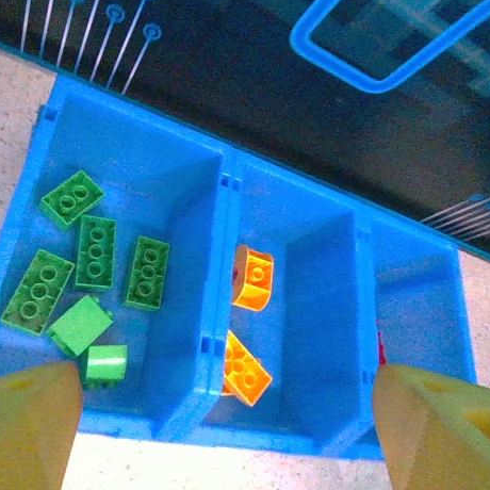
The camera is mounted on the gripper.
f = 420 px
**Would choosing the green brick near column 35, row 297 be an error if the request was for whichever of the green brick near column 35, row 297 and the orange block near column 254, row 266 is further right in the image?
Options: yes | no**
yes

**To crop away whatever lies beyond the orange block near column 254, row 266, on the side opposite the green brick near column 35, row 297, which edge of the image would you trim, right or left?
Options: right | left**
right

